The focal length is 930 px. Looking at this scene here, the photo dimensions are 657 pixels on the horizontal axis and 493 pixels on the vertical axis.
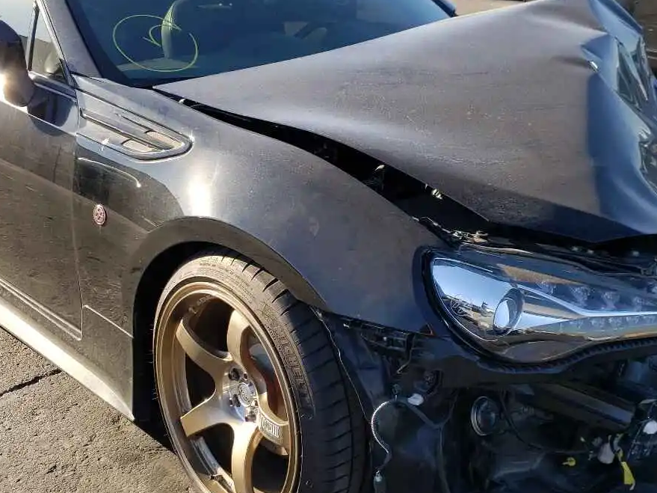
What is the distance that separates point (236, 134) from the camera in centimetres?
237

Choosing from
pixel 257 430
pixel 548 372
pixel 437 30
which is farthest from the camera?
pixel 437 30

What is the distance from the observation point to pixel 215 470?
2.63 m

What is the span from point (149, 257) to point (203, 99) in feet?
1.49

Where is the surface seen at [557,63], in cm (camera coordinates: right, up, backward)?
(66, 53, -270)

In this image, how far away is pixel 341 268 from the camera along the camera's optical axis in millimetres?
2071

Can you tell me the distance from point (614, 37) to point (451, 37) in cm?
54

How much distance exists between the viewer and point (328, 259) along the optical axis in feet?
6.84

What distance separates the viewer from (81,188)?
2657 mm

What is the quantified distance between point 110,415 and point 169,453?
0.32 m

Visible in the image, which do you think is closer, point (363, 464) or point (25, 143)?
point (363, 464)

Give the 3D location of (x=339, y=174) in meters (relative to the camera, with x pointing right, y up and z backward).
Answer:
(0.03, 0.17, -2.20)

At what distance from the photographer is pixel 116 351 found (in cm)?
271

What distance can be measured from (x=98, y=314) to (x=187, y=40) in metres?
0.93

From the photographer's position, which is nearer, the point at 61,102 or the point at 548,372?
the point at 548,372

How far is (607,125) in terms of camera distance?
95.9 inches

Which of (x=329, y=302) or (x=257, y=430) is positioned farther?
(x=257, y=430)

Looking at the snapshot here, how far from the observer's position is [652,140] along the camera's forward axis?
98.7 inches

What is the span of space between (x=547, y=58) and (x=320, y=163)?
900 mm

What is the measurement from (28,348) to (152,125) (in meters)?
1.45

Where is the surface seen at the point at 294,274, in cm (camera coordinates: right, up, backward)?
(-8, -6, -210)

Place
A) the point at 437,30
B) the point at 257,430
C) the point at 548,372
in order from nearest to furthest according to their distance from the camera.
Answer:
1. the point at 548,372
2. the point at 257,430
3. the point at 437,30

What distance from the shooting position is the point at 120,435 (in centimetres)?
302
